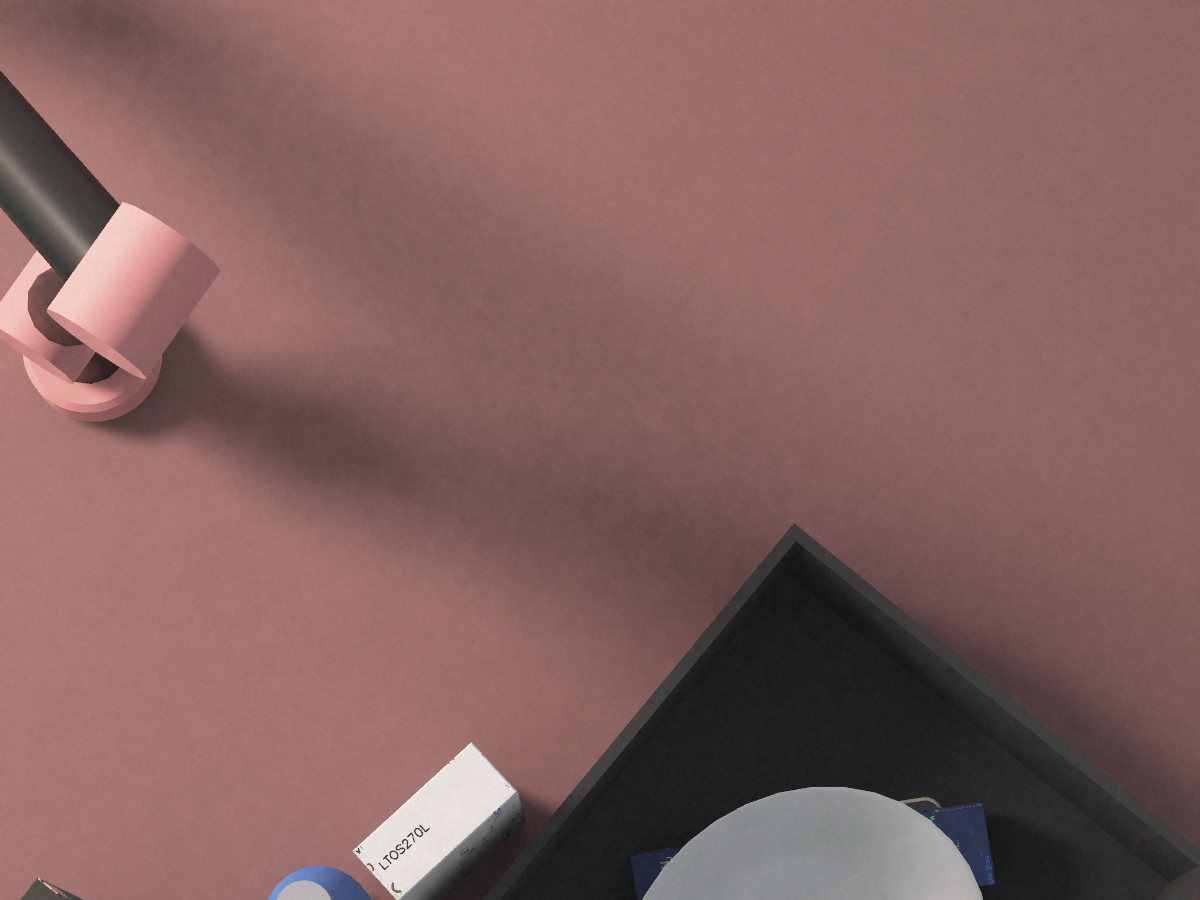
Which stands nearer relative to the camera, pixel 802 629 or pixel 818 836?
pixel 818 836

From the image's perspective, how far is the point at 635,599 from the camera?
7.206 feet

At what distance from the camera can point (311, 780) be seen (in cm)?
217.7

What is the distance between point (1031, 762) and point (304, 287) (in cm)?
51.7

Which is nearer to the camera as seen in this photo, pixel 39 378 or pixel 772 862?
pixel 772 862

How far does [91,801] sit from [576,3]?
1.850ft

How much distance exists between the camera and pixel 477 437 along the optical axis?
2.216 metres

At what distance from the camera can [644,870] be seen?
212.2 cm

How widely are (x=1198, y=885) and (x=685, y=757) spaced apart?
1.033ft

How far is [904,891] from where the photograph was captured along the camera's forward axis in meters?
2.067

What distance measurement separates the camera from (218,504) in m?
2.209

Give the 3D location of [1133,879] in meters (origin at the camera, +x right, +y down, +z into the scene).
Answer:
(0.310, 0.250, 2.160)

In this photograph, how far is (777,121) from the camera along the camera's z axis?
225.2 centimetres

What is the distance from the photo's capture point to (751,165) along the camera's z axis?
224.6cm

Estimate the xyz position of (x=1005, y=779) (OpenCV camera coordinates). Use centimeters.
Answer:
(23.7, 19.3, 217.1)

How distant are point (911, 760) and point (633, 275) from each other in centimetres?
33.5
